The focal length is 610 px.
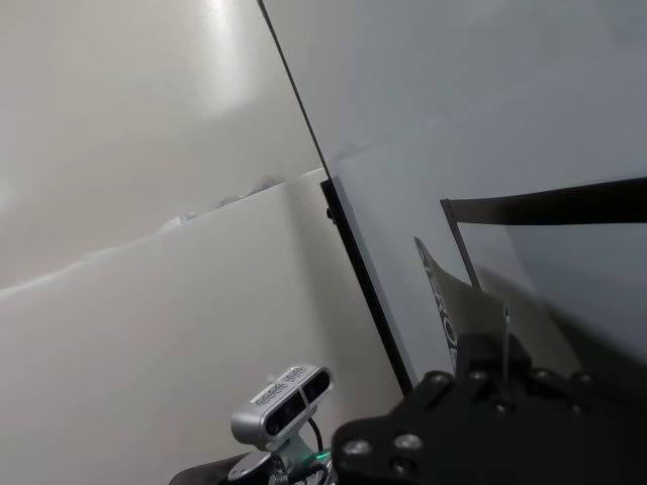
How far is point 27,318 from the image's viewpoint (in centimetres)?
105.0

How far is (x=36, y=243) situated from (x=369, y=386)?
0.653 meters

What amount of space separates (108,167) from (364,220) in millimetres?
594

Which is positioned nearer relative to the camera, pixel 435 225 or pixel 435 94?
pixel 435 94

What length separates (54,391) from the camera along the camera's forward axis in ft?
3.431

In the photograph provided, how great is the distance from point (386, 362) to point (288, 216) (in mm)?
306

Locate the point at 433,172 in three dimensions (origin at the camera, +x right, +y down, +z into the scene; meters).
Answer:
(0.069, -0.054, 0.422)

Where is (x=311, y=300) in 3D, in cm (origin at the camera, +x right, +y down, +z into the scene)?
(-3.6, 8.7, 106.1)

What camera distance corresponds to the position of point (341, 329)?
1062 mm

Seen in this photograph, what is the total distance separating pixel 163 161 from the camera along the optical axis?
1.134 metres

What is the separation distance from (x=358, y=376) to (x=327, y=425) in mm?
101

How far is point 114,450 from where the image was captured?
105.0cm

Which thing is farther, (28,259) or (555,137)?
(28,259)

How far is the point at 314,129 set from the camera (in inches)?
33.64

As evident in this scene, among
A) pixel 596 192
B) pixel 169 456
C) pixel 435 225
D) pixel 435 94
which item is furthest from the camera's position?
pixel 169 456

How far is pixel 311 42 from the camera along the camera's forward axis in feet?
2.117

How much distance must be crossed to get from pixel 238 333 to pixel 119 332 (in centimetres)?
20.1

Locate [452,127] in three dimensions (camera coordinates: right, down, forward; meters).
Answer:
(0.069, -0.071, 0.356)

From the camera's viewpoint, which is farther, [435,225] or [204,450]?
[204,450]

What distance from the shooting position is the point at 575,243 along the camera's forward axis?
0.881ft

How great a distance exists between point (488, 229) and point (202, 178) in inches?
33.34

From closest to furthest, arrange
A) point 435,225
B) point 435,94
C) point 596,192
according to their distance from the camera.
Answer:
point 596,192 < point 435,94 < point 435,225

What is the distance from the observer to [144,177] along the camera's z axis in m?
1.131
